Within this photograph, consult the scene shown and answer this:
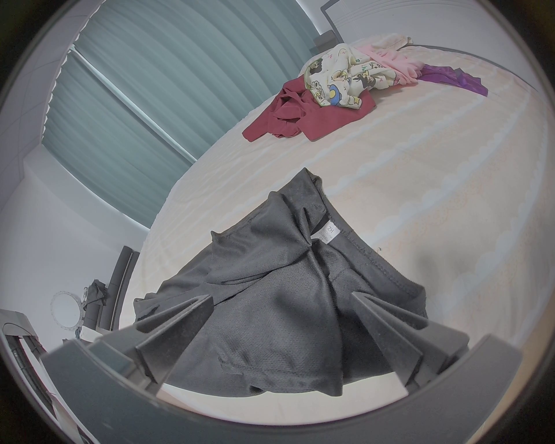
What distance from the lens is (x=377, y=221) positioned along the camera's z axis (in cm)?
12.3

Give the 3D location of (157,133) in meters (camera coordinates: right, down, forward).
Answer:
(-1.263, -0.927, 1.171)

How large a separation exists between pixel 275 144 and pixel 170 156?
1701mm

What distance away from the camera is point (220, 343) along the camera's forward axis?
0.397 feet

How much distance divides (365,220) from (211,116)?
5.440 feet

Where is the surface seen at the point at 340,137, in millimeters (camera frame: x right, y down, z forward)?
(103, -139, 215)

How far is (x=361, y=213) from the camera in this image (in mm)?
137

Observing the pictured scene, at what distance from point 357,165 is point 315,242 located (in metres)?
0.114

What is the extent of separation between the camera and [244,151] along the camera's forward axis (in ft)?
1.455

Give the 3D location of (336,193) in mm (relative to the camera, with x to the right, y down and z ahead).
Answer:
(69, -34, 167)

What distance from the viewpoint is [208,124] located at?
125.7cm

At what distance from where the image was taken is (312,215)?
0.158 m

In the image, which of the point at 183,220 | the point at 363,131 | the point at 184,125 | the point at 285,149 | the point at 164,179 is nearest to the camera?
the point at 363,131

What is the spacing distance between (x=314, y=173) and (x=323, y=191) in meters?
0.043

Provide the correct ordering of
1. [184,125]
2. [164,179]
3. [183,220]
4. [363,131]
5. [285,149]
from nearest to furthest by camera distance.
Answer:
1. [363,131]
2. [285,149]
3. [183,220]
4. [184,125]
5. [164,179]

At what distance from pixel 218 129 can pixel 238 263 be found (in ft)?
5.266

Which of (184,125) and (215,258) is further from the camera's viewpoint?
(184,125)

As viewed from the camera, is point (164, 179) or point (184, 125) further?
point (164, 179)

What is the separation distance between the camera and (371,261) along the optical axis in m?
0.110

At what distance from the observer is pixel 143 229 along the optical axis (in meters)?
1.907

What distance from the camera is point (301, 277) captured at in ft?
0.422

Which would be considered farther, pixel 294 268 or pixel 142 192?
pixel 142 192

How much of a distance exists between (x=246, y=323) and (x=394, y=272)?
0.139m
